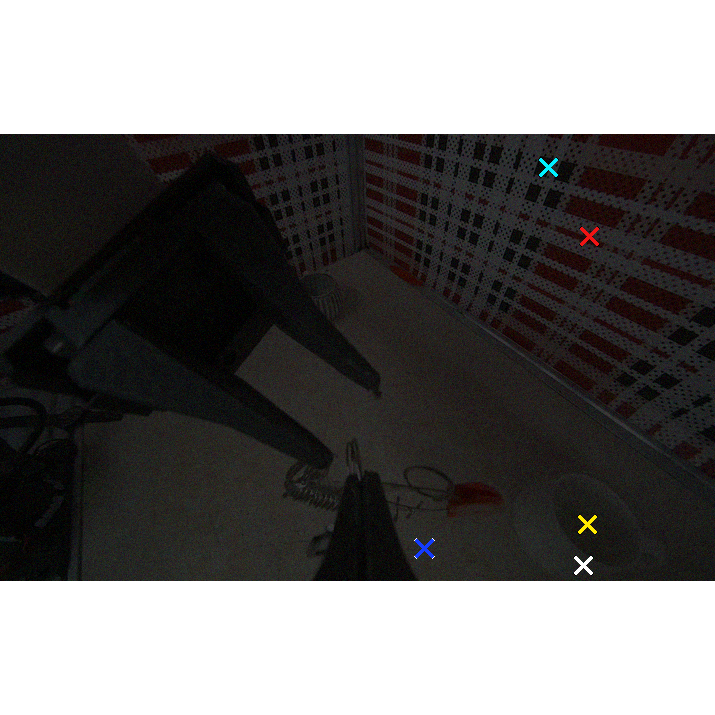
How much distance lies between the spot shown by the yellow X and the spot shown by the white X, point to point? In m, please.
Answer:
~0.062 m
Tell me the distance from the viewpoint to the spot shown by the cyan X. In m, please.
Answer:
~0.367 m
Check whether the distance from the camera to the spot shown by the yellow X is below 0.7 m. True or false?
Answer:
true
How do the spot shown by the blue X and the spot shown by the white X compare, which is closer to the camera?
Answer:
the spot shown by the white X
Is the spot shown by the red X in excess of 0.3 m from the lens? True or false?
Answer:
true
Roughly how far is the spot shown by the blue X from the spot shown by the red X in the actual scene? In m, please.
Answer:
~0.469 m
